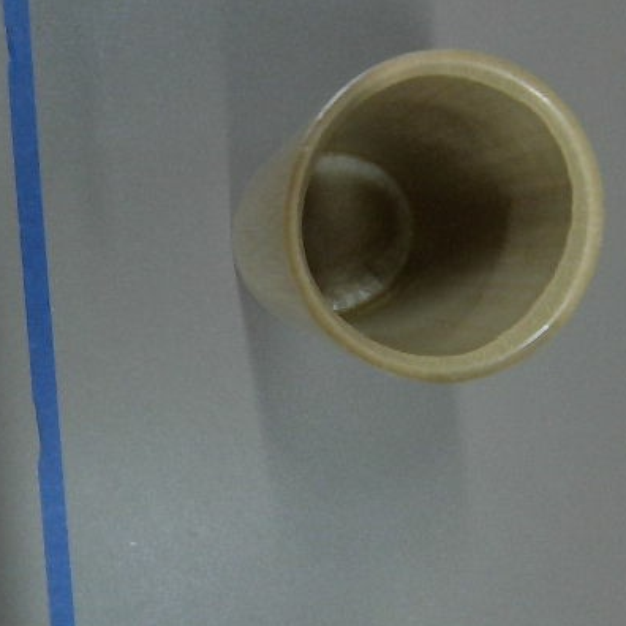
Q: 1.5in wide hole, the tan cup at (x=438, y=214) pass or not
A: Nope
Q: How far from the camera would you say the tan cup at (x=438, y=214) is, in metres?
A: 0.280m
